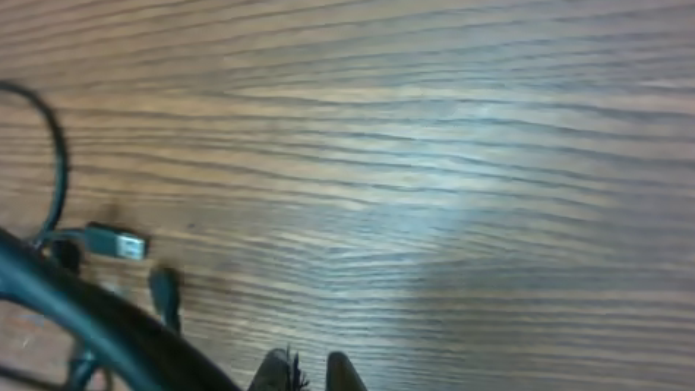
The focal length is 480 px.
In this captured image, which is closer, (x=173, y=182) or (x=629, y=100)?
(x=629, y=100)

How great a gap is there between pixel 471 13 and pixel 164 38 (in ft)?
0.496

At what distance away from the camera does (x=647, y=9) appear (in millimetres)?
196

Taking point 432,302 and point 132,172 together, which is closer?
point 432,302

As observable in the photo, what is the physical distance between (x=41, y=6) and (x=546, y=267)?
0.965 feet

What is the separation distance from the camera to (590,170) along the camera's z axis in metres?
0.196

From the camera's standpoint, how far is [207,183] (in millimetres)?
229

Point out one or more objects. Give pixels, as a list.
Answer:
- thick black arm wire (34, 284)

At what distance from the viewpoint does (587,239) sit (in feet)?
0.637

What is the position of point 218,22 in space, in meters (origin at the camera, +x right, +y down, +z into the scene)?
(-0.065, -0.086, 0.234)

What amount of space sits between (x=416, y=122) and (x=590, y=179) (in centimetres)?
7.4

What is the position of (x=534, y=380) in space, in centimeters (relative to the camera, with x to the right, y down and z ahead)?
(7.5, 7.5, 19.4)

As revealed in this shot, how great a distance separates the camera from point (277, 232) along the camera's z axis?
0.724ft

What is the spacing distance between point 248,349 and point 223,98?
121mm

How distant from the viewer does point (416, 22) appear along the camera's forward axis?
0.214m

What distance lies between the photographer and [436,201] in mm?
207

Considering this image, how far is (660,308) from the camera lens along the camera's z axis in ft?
0.615
